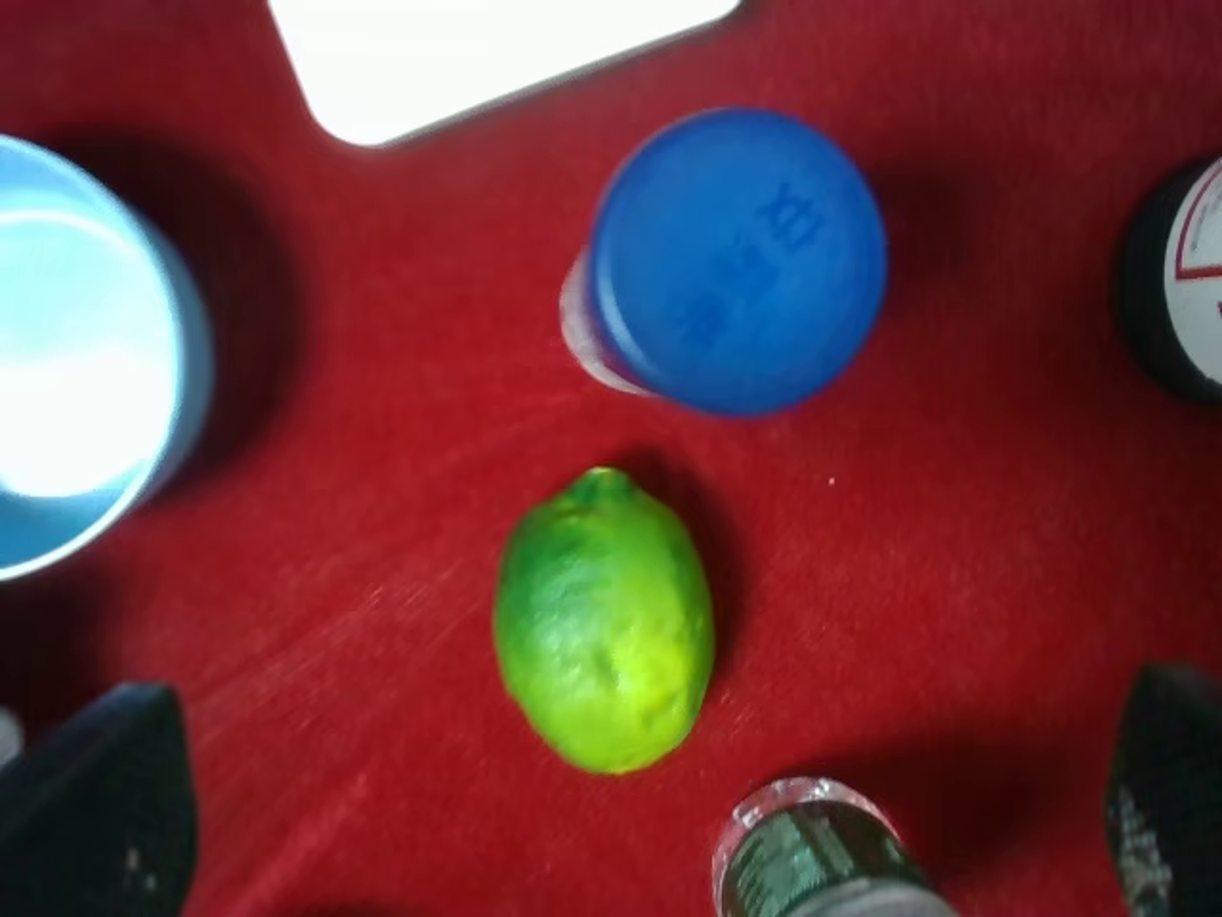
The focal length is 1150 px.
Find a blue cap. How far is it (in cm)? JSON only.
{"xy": [739, 243], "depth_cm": 18.3}
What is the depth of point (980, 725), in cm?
37.8
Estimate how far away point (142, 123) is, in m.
0.338
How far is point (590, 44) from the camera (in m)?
0.331
